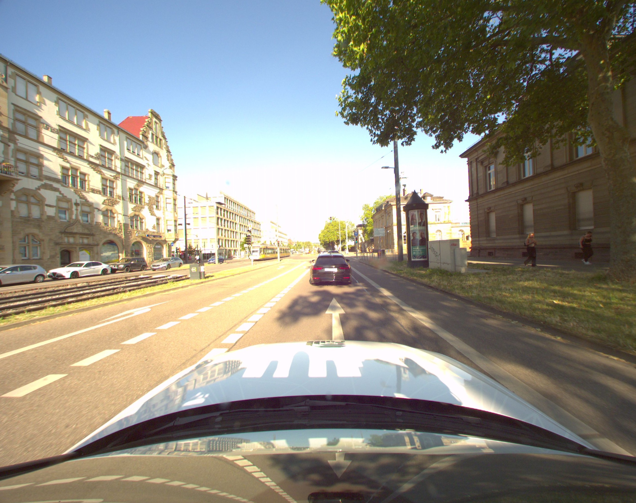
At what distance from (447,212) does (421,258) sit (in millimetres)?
39483

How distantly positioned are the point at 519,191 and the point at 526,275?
11278 millimetres

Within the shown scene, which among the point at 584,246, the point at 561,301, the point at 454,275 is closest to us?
the point at 561,301

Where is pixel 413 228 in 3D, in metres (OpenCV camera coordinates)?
(6.21, -1.43, 16.26)

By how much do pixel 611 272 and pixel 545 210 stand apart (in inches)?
416

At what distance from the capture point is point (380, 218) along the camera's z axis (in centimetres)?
5918

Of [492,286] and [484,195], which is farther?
[484,195]

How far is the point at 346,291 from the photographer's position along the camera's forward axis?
341 inches

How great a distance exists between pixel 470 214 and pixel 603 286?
1816 cm

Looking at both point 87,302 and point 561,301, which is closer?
point 561,301

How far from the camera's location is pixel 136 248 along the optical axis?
112 feet

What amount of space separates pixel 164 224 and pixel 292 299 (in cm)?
4060

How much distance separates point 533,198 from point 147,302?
2168 centimetres

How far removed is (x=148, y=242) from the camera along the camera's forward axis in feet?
116

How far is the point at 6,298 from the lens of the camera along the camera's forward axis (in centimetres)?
1038

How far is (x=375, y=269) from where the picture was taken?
17314 mm

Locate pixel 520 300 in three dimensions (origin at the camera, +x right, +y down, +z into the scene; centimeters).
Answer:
(479, 120, 575)

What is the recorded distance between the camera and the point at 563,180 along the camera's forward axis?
44.9 ft

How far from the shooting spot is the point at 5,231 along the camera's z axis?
19.4 meters

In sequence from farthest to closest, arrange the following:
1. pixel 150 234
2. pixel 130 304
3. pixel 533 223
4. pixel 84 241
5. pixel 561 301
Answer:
1. pixel 150 234
2. pixel 84 241
3. pixel 533 223
4. pixel 130 304
5. pixel 561 301

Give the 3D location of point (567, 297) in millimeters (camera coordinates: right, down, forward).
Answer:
(5888, 1117, 5708)

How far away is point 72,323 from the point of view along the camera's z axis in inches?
210

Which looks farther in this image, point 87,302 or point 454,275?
point 454,275
